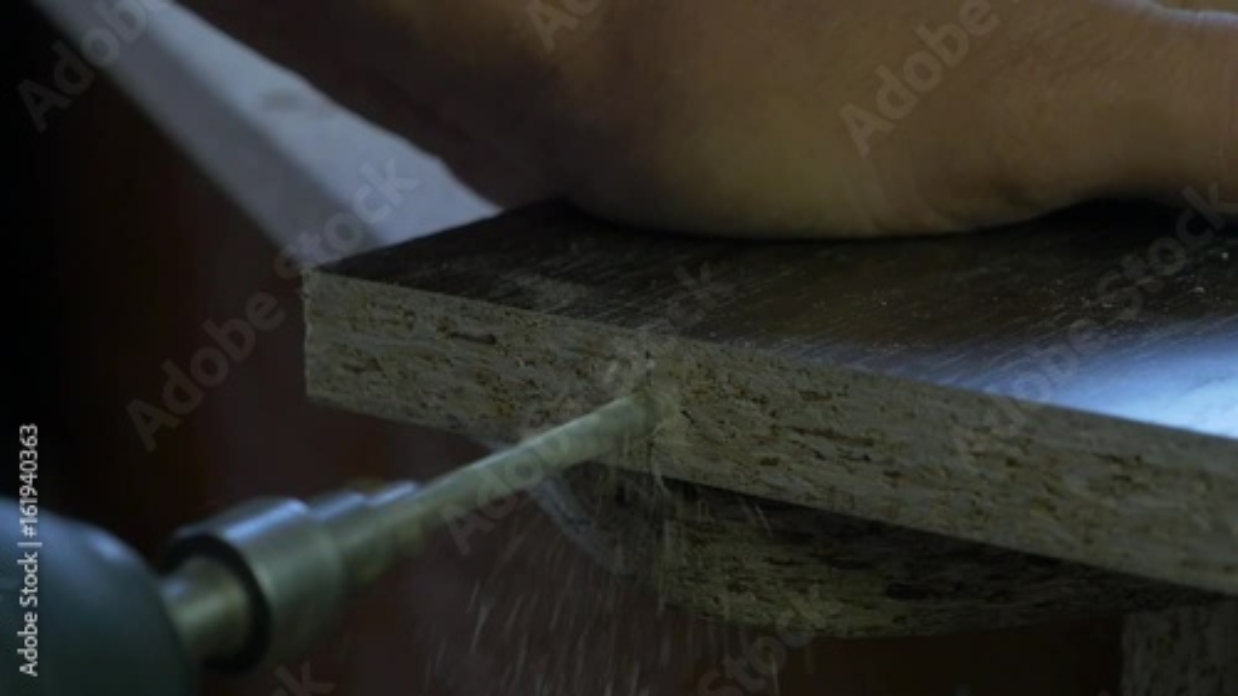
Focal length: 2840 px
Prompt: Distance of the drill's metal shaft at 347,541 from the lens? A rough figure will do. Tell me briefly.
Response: The camera is 0.33 m from the drill's metal shaft at 347,541.

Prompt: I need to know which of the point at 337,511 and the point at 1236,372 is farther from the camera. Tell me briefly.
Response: The point at 1236,372.

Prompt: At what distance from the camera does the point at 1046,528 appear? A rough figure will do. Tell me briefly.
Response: I'd say 0.40 m.

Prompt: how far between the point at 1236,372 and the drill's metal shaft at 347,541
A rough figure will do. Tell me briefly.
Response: Somewhere around 0.15 m.

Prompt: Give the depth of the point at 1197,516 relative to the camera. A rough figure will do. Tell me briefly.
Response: 0.39 m.

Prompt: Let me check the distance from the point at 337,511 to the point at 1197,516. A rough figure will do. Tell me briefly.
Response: I'd say 0.12 m.

